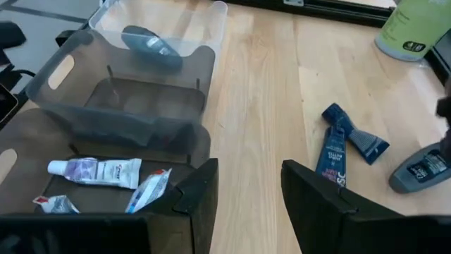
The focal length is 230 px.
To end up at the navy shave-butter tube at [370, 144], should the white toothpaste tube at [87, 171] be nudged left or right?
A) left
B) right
B) right

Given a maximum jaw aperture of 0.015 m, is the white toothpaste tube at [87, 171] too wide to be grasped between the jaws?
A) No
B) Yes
B) Yes

